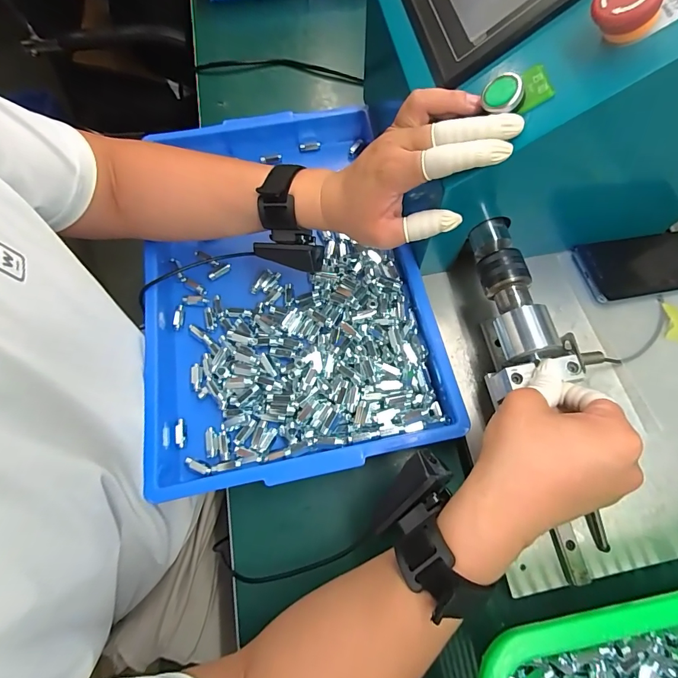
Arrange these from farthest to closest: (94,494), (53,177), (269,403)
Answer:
(269,403) → (53,177) → (94,494)

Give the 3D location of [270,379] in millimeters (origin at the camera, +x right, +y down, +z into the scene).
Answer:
(-68, 40, 396)

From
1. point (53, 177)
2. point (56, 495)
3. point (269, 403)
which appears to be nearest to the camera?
point (56, 495)

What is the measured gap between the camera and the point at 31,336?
0.806ft

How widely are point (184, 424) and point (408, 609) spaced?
259mm

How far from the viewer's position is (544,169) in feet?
1.458

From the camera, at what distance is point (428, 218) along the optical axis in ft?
1.013

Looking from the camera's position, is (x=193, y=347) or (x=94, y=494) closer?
(x=94, y=494)

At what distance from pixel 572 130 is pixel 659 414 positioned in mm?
303

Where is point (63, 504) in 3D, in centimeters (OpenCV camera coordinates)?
(-15.8, 9.5, 23.4)

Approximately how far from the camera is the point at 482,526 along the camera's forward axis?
23.1 centimetres

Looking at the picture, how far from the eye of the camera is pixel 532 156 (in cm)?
43.8

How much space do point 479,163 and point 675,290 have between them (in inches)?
11.88

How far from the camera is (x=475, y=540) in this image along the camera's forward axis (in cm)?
23.1

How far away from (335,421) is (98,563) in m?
0.204

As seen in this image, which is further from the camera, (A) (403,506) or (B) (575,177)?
(B) (575,177)

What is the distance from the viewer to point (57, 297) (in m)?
0.280

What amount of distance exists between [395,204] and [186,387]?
0.902 feet

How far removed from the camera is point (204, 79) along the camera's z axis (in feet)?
1.909

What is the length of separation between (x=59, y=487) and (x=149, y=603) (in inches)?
13.39

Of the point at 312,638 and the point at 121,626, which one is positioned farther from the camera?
the point at 121,626

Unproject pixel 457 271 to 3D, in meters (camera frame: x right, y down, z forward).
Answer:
(0.132, -0.076, 0.423)

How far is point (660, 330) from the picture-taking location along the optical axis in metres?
0.395
